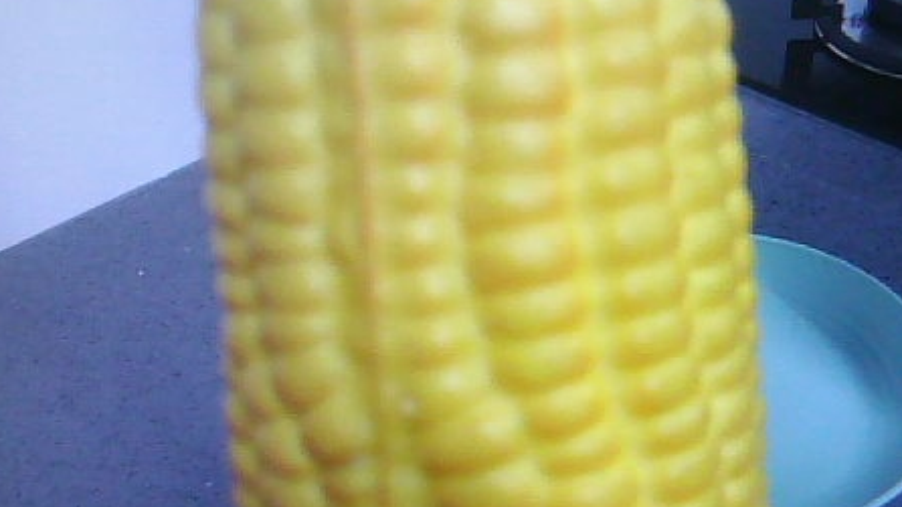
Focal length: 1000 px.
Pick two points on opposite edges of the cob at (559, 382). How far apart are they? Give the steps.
True size: about 4.4 cm
Opposite edges: (230, 400), (755, 372)
Size in the image = sqrt((755 - 230)^2 + (400 - 372)^2) = 526 px
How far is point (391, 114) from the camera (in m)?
0.070
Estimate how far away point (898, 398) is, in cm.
49.5
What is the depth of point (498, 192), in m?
0.071
